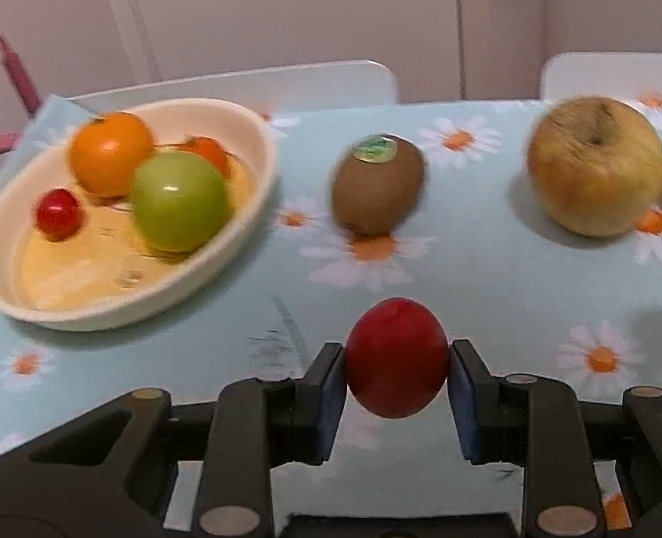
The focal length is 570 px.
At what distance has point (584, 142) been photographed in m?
0.25

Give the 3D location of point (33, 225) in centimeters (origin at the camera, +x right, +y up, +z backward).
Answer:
(-20.4, 2.6, -35.3)

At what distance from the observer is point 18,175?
0.35 meters

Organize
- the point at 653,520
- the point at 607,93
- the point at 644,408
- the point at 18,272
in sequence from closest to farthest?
the point at 653,520, the point at 644,408, the point at 18,272, the point at 607,93

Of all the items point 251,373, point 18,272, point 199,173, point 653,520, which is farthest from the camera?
point 18,272

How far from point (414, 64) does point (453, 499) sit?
3.993 feet

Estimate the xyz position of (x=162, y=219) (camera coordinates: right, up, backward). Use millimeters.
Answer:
(-86, 24, -280)

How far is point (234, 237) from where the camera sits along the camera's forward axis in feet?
0.90

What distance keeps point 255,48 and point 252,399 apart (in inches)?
51.66

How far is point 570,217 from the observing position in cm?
25.8

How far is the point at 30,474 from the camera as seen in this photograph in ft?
0.23

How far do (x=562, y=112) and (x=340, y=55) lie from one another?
1.10 meters

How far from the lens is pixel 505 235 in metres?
0.29

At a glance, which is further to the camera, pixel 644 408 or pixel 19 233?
pixel 19 233

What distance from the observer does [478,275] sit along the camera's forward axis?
27.5 centimetres

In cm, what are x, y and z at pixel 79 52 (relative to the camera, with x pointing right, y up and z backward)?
(-57.5, 46.6, -112.6)

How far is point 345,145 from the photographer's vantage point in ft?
1.21

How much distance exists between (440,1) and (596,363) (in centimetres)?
111.5

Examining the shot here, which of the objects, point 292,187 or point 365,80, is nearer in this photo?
point 292,187

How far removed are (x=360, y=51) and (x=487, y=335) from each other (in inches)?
45.02

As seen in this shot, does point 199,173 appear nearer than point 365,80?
Yes

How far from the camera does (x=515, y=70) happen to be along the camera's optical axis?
123.9 centimetres

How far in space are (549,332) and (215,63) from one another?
4.138ft
